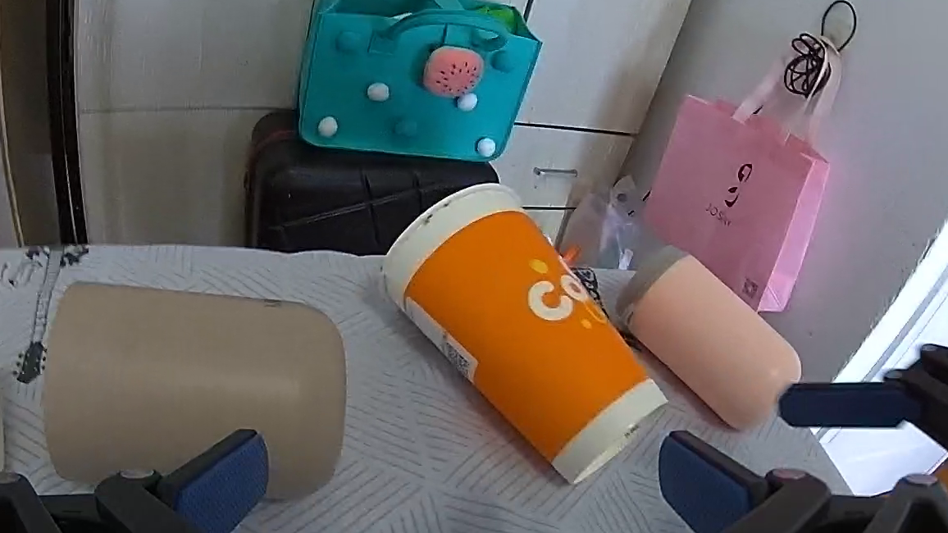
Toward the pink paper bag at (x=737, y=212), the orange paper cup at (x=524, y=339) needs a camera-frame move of 40.9 cm to the right, 14.6 cm up and 62.1 cm forward.
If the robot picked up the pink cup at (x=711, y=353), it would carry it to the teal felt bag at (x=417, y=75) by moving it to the left in the frame.
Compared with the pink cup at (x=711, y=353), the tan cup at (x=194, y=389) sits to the left in the photo.
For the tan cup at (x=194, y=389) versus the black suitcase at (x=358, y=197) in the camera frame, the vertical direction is down.
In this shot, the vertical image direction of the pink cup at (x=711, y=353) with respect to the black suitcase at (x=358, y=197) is down.
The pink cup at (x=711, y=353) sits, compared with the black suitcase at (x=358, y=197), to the right in the photo.
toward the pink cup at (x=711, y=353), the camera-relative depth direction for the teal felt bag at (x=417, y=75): closer
